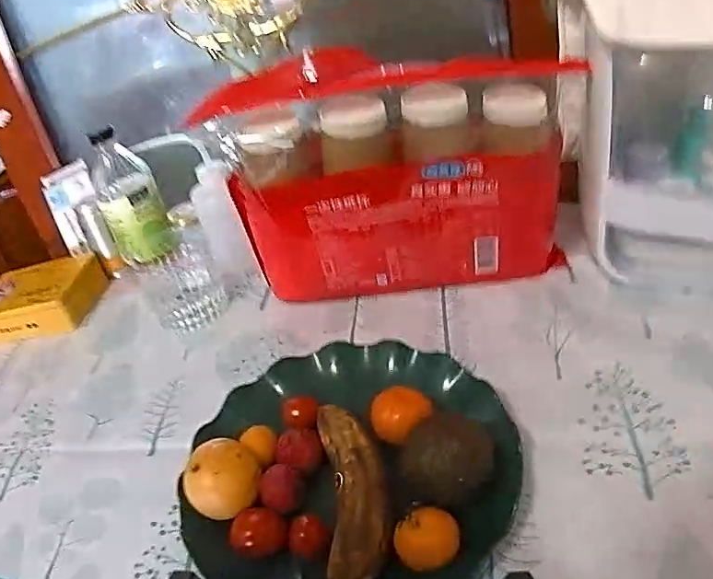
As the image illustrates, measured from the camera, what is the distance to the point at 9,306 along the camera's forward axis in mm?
622

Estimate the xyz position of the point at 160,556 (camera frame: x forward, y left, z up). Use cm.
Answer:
(35.3, 14.3, -18.6)

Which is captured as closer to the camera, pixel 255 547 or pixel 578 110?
pixel 255 547

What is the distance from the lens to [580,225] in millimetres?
606

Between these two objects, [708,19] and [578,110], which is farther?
[578,110]

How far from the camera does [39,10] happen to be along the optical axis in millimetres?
585

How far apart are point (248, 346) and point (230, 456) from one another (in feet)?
0.608

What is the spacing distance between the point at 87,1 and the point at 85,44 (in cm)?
6.1

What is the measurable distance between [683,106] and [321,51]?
306mm

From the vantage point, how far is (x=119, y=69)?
64.3cm

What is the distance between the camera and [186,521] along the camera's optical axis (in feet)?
1.132

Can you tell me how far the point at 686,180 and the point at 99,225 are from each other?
2.134ft

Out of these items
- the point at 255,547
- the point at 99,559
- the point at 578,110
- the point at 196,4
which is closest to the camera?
the point at 255,547

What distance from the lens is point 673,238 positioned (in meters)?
0.464

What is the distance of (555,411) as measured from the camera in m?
0.402

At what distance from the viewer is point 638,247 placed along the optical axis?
1.602 ft

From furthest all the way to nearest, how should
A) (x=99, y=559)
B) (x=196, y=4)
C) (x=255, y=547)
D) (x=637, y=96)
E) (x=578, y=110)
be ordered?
1. (x=196, y=4)
2. (x=578, y=110)
3. (x=637, y=96)
4. (x=99, y=559)
5. (x=255, y=547)

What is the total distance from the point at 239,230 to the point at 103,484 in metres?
0.307

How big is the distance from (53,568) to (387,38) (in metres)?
0.625

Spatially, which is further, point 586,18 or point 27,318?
point 27,318

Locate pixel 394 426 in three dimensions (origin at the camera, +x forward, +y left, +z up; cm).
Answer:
(37.5, -2.6, -9.3)

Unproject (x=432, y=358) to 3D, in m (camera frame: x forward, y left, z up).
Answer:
(0.433, -0.059, -0.053)

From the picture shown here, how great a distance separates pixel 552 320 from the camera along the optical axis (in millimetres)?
486
